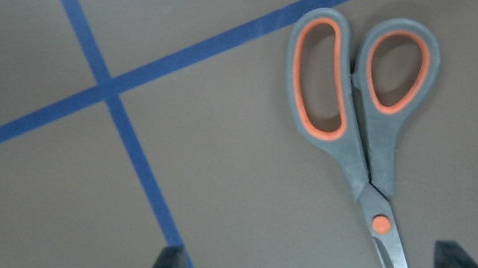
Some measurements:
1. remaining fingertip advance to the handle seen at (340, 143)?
60 millimetres
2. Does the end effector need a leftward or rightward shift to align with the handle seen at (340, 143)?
right
